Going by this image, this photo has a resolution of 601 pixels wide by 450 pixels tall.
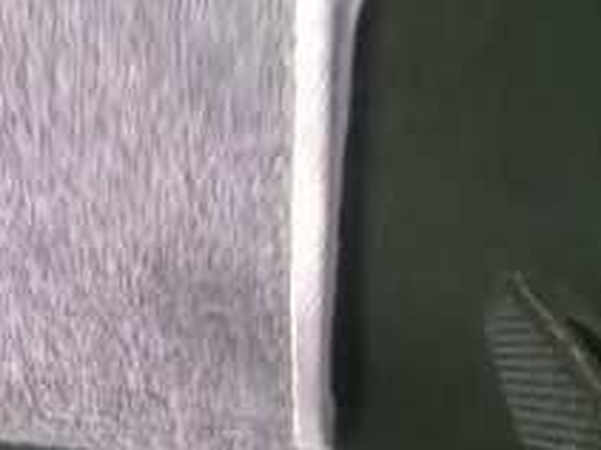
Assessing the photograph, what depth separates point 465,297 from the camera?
0.165 meters

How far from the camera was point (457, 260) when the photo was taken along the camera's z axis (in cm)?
16.4

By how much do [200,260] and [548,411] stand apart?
0.069m

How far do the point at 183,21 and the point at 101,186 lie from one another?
3.2 cm

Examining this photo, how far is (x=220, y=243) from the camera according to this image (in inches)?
6.51

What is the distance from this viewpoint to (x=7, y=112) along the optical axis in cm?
16.6

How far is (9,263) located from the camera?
17.5 centimetres

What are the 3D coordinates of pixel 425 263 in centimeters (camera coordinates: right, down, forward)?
(2.0, 0.7, 16.5)

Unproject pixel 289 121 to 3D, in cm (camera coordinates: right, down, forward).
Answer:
(-0.3, -1.7, 15.9)

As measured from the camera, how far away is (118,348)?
17.4cm

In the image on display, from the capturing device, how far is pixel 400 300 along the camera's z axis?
167 millimetres

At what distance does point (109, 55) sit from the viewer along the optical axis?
16.1cm

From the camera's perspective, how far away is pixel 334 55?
0.515 feet

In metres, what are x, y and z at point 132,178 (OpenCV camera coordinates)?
(-0.030, -0.009, 0.166)

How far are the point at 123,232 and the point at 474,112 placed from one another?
61 mm

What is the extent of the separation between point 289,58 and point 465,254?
1.71 inches

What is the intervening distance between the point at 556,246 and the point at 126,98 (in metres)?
0.074

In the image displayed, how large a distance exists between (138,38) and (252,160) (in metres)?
0.028
